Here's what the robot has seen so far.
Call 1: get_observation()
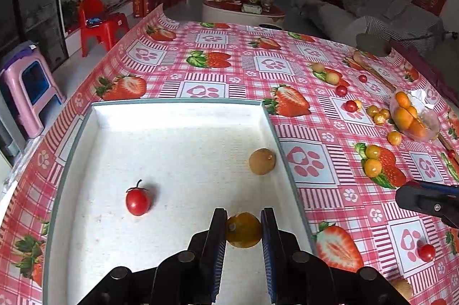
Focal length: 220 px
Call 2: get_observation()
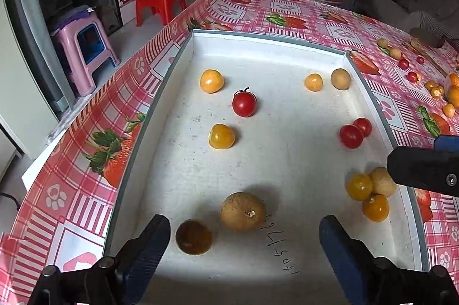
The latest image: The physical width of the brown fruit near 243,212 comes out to 28 millimeters.
